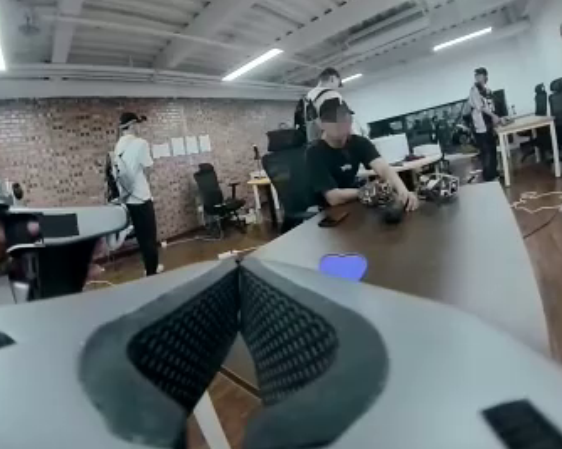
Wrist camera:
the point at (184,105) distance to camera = 3.85m
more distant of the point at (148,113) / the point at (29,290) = The point at (148,113)
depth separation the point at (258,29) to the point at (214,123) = 1.37m
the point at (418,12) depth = 2.84m
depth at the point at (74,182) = 2.72m
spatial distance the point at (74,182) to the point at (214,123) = 2.67m
